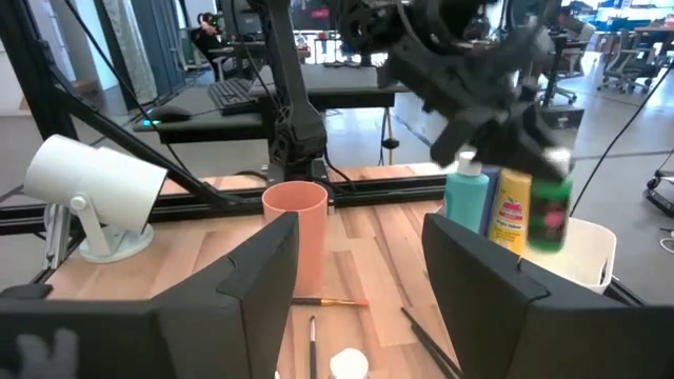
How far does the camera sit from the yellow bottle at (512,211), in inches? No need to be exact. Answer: about 17 in
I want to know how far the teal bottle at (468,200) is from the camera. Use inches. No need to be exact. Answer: about 16 in
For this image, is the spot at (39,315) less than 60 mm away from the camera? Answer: yes
